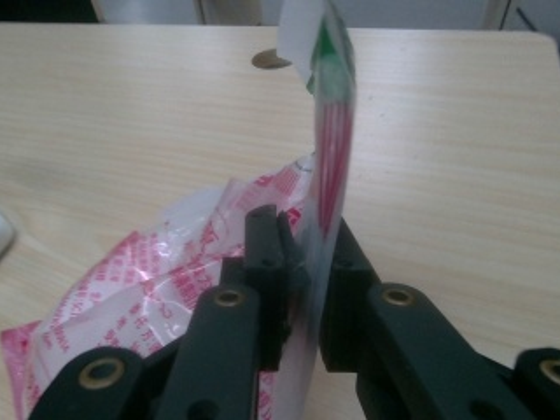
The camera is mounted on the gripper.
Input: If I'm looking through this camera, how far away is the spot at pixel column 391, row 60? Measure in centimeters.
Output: Close to 35.3 cm.
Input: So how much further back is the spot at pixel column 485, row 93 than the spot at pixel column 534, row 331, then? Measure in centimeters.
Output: Approximately 12.9 cm.
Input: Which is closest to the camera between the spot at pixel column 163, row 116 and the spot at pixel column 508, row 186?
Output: Should be the spot at pixel column 508, row 186.
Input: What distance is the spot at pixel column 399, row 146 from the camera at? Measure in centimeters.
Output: 26.7 cm from the camera.
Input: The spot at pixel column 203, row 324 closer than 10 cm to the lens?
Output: yes
